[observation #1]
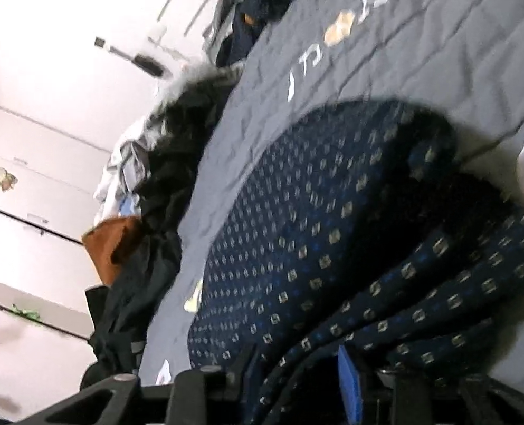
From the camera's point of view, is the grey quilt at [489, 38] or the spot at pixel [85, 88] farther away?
spot at pixel [85, 88]
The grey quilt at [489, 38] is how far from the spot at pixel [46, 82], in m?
2.585
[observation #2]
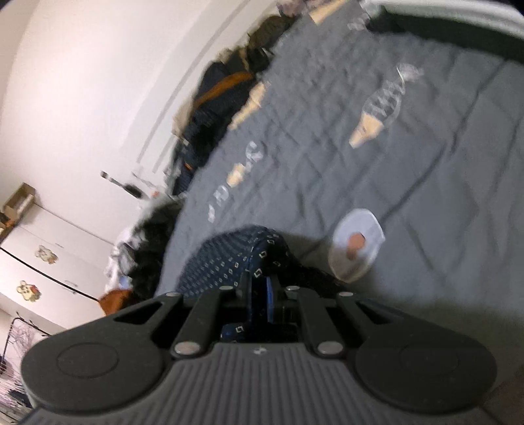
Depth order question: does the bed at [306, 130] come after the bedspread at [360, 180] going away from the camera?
Yes.
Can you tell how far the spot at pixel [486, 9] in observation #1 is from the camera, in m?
0.246
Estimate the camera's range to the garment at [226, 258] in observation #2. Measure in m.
0.249
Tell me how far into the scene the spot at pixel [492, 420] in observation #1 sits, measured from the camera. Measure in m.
0.059
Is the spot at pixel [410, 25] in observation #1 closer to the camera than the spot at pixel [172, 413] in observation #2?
No.
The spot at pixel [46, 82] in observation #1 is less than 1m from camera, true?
No.
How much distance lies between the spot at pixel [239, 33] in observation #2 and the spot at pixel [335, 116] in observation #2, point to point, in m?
1.495
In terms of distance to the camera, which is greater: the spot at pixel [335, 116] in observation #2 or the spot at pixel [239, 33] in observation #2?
spot at pixel [239, 33] in observation #2
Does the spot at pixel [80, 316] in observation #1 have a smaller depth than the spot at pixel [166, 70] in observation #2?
No.
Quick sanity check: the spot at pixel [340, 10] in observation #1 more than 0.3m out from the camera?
Yes.
